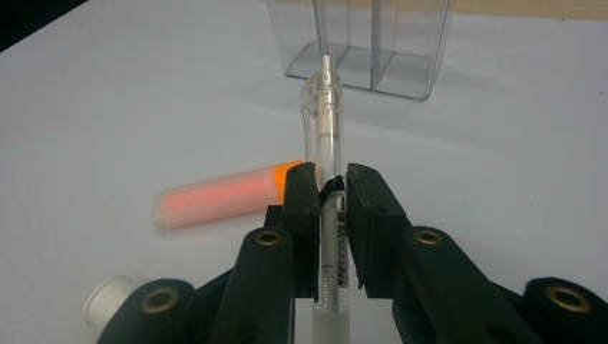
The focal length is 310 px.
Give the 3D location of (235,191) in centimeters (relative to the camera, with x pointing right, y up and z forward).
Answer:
(-4.1, -1.2, 19.1)

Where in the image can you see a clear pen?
(324,129)

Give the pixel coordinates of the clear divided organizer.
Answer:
[373, 49]

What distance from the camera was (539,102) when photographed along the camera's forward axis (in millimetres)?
217

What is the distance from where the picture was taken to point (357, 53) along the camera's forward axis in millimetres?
225

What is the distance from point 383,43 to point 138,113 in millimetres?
220

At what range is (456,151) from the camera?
203 mm

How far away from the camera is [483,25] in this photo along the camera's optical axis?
0.284m

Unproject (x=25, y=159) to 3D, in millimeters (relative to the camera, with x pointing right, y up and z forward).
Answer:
(-240, 10, 267)

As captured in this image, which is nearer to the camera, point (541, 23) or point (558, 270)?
point (558, 270)

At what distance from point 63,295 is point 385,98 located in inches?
9.89

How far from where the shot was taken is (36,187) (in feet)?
0.802

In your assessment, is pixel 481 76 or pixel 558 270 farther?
pixel 481 76

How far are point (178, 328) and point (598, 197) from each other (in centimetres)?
21.9

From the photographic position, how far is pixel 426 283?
5.7 cm

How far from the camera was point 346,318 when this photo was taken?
91mm

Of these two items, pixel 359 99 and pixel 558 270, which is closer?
pixel 558 270

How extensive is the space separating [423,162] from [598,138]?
107mm

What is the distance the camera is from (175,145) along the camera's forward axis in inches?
9.80
